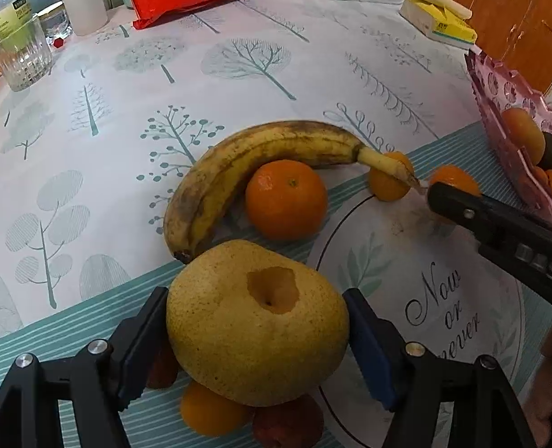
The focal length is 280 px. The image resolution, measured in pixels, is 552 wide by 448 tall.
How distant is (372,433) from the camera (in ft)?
0.38

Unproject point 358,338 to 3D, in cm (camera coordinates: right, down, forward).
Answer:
(3.1, 4.2, 9.4)

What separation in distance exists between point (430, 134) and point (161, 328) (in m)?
0.26

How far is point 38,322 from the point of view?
0.12 m

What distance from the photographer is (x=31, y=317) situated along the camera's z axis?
0.384ft

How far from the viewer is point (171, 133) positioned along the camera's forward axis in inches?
7.44

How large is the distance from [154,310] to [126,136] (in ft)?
0.50

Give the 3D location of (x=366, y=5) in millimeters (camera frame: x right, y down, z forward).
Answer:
(181, -408, 380)

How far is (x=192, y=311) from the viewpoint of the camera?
8.4 cm

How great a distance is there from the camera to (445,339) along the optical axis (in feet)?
0.47

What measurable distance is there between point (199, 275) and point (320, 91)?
0.21 m

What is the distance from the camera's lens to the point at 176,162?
0.18m

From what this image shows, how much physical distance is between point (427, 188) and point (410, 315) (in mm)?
79

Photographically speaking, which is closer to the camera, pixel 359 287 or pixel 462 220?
pixel 462 220

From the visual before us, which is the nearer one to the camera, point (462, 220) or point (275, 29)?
point (462, 220)

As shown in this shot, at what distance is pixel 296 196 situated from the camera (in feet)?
0.45

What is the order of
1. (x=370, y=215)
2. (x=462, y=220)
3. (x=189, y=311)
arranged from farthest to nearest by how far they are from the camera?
(x=370, y=215)
(x=462, y=220)
(x=189, y=311)
